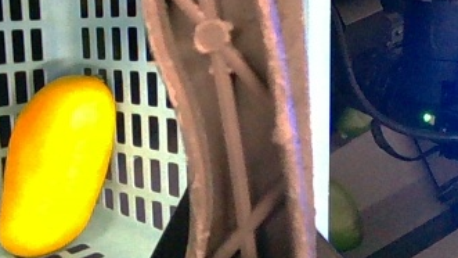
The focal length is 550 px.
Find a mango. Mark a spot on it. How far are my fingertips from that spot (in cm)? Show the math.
Where the fingertips would meet: at (222, 207), depth ≈ 10.2 cm
Mango: at (57, 165), depth ≈ 32.0 cm
Forward = object depth − fingertip depth = 32.0 − 10.2 = 21.8 cm
Right of the fingertips ≈ -7.6 cm
Down from the fingertips ≈ 2.2 cm
Straight-line distance = √(forward² + right² + down²) = √(21.8² + (-7.6)² + 2.2²) = 23.2 cm
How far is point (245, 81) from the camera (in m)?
0.069
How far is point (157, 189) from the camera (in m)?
0.327
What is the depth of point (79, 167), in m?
0.324
